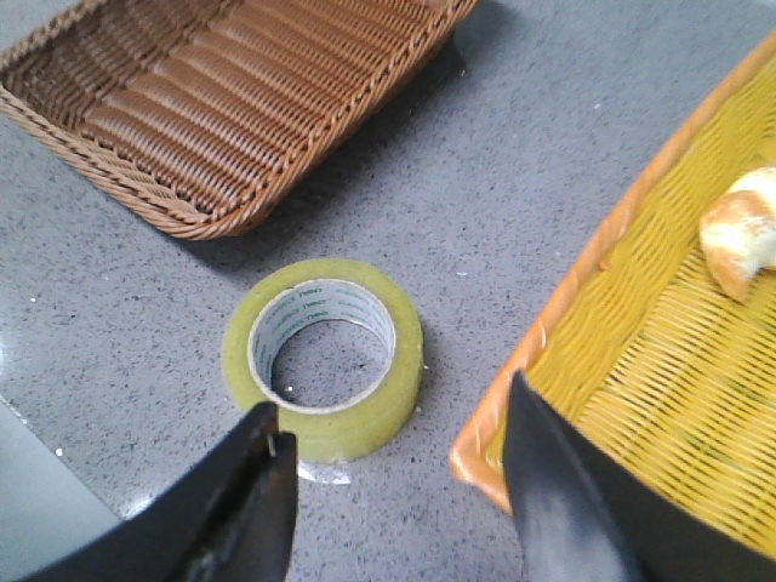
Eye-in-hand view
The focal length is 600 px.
Input: In the eye-in-hand camera, how far vertically is the brown basket seen at 195,108 from the gripper's approach line? A rough figure will do.
Output: In the gripper frame, the vertical correction needed to align with the brown basket seen at 195,108 is 3 cm up.
Input: Checking alignment with the croissant seen at 740,223: does the arm go left or right?
Output: With respect to the fingers, the croissant seen at 740,223 is located on the right.
Input: Moving forward 60 cm along where it's aimed, does the hand stay short of the croissant seen at 740,223? (Y/N)
Output: N
Input: In the direction the fingers point, how far is the tape seen at 306,294 ahead of the jaws? A rough figure will do.
Output: In the gripper's forward direction, the gap from the tips to the tape seen at 306,294 measures 23 cm.
